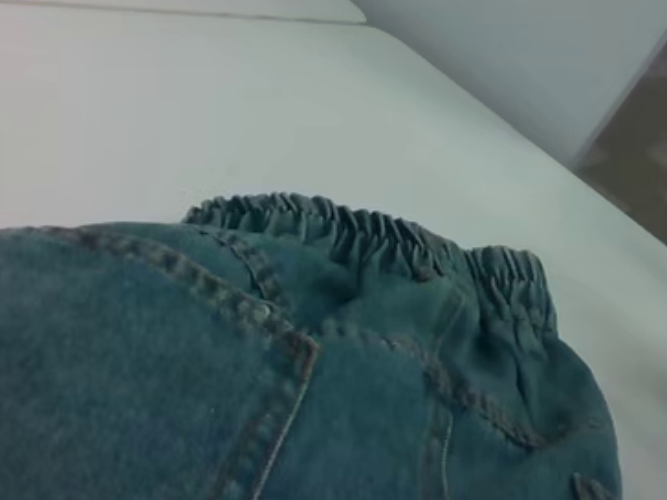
In camera coordinates, point <556, 44> has a depth of 0.890 metres.
Point <556, 119> lies at a distance from point <633, 174> of about 2.870 metres.
The camera depth at point <556, 297> is 0.636 metres.
Between point <583, 244> and point <556, 119>, the object deeper in the scene is point <556, 119>.
Measured from the camera, point <633, 174> is 3.653 metres away.
The range from the camera to point <389, 10> is 0.954 metres.
